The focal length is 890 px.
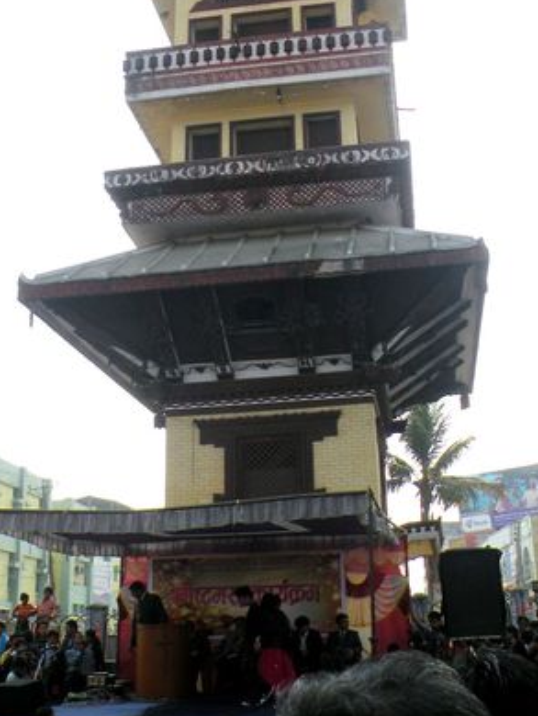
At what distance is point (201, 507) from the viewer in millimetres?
13261

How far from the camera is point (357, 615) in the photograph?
16863 mm

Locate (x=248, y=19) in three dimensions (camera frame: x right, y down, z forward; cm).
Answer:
(-52, -864, 2246)

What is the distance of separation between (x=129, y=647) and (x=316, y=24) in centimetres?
1514

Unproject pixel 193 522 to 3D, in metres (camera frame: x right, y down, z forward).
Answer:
(-1.10, 2.40, 13.23)

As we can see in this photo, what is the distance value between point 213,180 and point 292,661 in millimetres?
10123

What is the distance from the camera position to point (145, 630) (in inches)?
613

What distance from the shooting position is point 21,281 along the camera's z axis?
17228 mm

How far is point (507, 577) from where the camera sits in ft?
256

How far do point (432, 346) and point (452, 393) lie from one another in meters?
4.53

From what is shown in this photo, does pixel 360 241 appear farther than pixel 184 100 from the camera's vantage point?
No

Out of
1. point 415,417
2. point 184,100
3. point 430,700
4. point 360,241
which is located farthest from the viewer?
point 415,417

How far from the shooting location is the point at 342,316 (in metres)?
17.3

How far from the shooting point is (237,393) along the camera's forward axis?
18192 millimetres

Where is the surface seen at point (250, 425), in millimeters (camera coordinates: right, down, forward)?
(-365, 1340, 18037)

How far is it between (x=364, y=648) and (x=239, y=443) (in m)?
4.56

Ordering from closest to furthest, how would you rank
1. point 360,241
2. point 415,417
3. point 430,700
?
point 430,700 < point 360,241 < point 415,417

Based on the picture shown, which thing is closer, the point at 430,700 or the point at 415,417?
the point at 430,700

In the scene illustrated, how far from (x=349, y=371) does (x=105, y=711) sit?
25.3 ft

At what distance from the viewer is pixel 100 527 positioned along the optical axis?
45.1ft

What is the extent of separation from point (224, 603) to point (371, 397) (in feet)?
16.0

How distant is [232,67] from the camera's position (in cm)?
2038

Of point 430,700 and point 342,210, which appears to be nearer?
point 430,700
